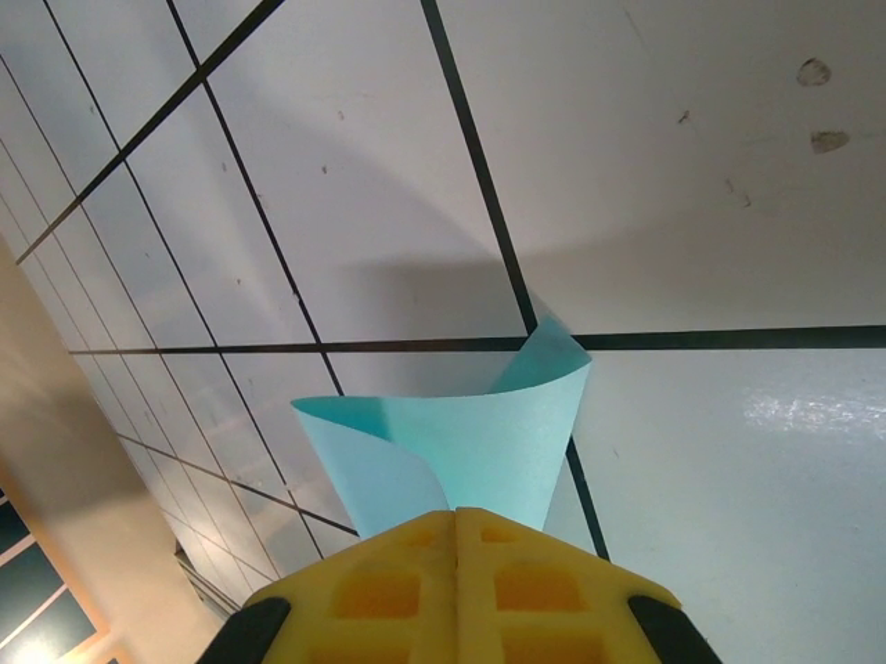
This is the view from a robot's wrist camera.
The arm's lateral step to align the jaws with the paper @ (404, 457) is 10 millimeters to the left.
Relative to the camera, the paper @ (404, 457) sits at a depth of 121 millimeters.
